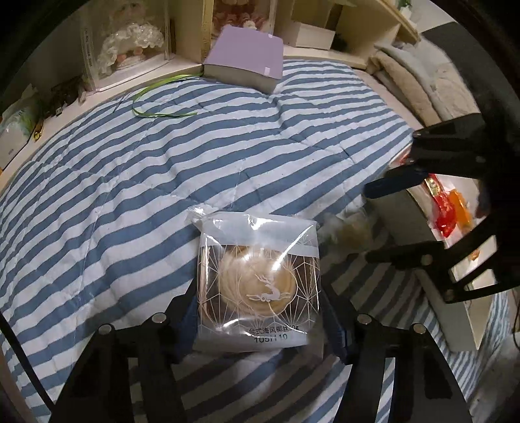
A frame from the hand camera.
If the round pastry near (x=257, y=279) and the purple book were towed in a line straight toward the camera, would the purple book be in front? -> No
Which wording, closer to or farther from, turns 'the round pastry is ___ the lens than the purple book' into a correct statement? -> Closer to
